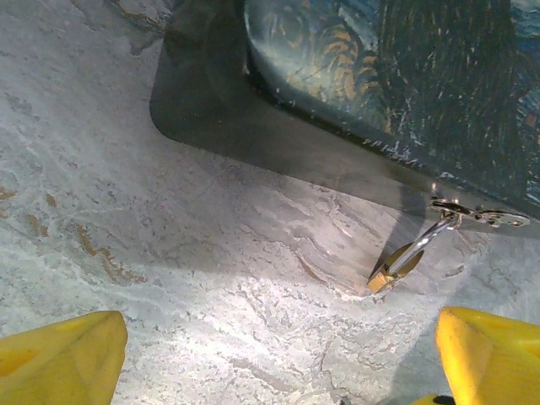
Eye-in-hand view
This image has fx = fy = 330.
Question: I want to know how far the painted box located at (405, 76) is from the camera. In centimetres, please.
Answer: approx. 7.8 cm

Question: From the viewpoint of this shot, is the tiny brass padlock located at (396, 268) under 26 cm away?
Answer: yep

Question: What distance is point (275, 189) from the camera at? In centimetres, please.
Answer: approx. 16.2 cm

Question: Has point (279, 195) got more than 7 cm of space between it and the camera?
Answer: yep

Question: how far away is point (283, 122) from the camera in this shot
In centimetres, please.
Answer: approx. 7.1 cm

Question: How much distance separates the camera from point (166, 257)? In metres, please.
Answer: approx. 0.137 m

